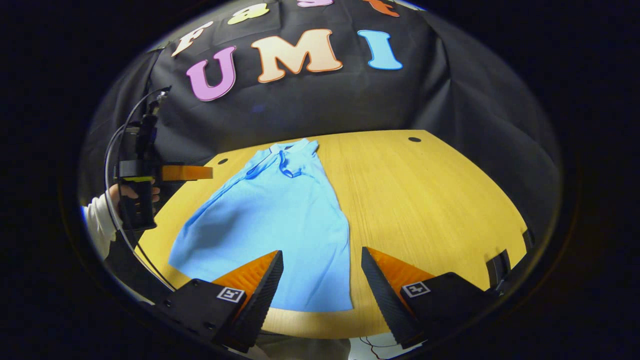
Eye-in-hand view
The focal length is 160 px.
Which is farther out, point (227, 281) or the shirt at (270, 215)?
The shirt at (270, 215)

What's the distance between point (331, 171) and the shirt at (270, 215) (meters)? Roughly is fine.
0.20m

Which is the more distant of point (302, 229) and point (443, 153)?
Point (443, 153)

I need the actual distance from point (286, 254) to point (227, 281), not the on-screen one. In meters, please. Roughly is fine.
0.16m

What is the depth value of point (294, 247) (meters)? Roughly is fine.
0.24m

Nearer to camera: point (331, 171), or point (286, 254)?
Point (286, 254)

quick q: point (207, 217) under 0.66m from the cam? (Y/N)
Y

